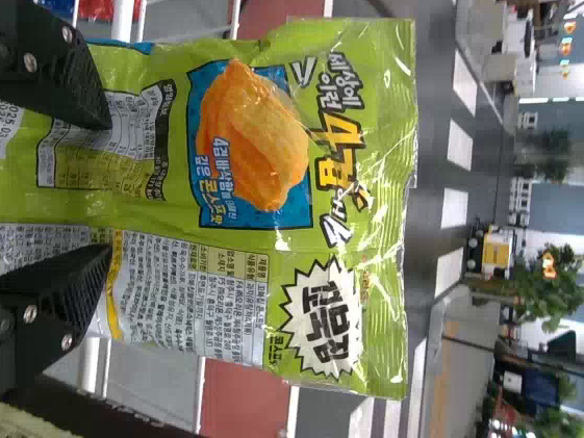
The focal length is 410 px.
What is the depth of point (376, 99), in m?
0.174
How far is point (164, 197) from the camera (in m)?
0.169
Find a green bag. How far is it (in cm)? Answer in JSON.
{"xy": [245, 183], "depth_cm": 16.2}
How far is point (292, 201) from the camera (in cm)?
16.4
